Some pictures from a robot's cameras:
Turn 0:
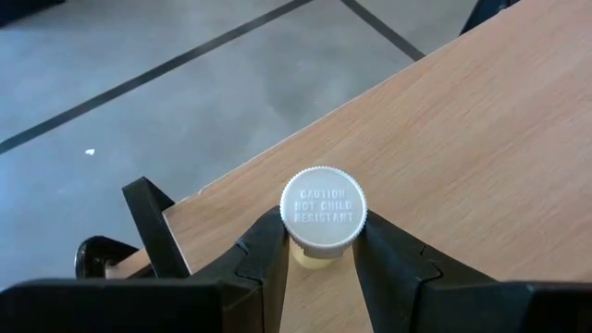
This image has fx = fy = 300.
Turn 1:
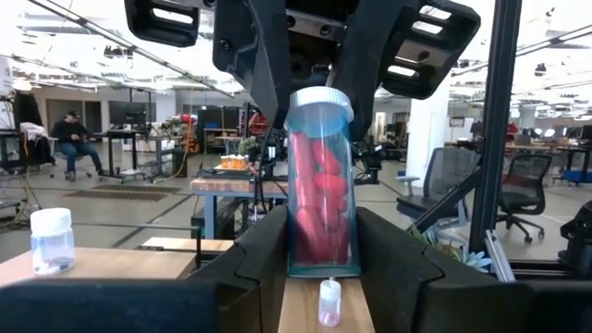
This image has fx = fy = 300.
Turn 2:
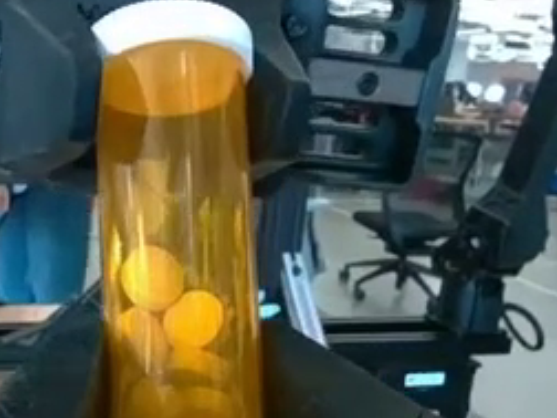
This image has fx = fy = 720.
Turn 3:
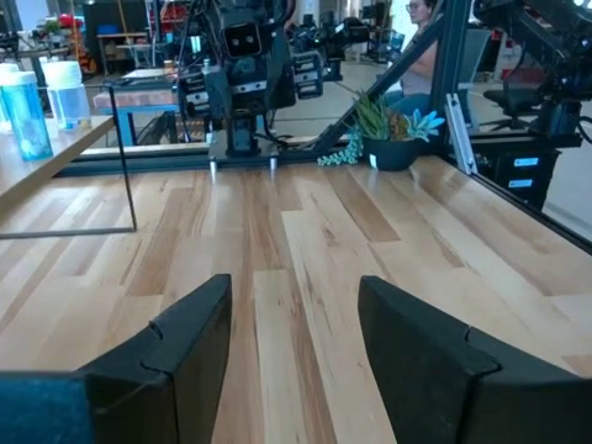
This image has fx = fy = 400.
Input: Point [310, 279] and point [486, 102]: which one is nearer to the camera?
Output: point [310, 279]
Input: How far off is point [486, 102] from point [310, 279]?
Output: 154.1in
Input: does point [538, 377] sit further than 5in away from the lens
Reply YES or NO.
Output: NO
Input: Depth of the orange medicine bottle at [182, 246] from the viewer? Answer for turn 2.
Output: 3.8in
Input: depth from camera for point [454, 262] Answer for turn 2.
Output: 32.5in
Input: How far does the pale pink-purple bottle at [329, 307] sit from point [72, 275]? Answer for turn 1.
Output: 13.4in
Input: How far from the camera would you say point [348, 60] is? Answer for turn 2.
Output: 7.7in
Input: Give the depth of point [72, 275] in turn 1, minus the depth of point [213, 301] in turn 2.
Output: 8.1in
